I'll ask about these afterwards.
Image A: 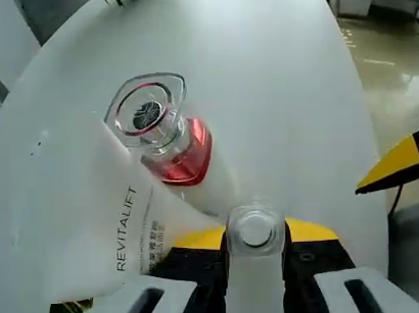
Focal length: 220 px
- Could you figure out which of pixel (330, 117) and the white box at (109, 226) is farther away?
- pixel (330, 117)
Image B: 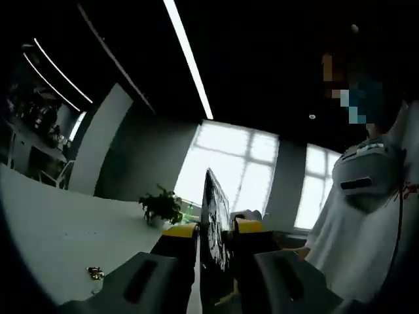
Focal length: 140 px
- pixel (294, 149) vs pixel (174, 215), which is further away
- pixel (294, 149)
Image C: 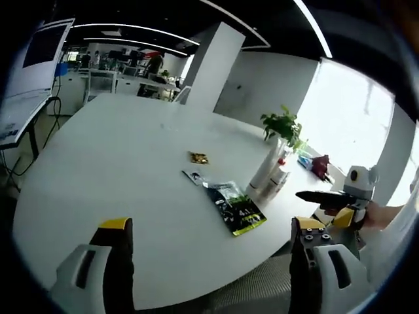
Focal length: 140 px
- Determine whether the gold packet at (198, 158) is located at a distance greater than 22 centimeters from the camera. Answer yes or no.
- yes
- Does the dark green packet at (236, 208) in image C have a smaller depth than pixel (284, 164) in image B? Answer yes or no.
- yes
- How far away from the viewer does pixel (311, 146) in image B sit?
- roughly 248.0 centimeters
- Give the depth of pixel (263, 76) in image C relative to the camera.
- roughly 273.0 centimeters
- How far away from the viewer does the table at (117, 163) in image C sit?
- roughly 28.8 centimeters
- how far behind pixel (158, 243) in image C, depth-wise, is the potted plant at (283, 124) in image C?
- roughly 78.0 centimeters
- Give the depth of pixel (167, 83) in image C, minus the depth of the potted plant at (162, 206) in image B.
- 174.0 centimeters
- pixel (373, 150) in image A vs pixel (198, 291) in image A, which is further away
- pixel (373, 150) in image A
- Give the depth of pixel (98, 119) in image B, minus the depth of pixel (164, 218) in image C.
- 177.3 centimeters
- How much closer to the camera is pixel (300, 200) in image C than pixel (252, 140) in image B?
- 229.8 centimeters
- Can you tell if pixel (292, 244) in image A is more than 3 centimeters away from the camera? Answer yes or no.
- yes
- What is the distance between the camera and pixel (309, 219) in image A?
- roughly 20.0 centimeters
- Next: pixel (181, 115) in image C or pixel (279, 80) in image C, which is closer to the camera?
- pixel (181, 115) in image C
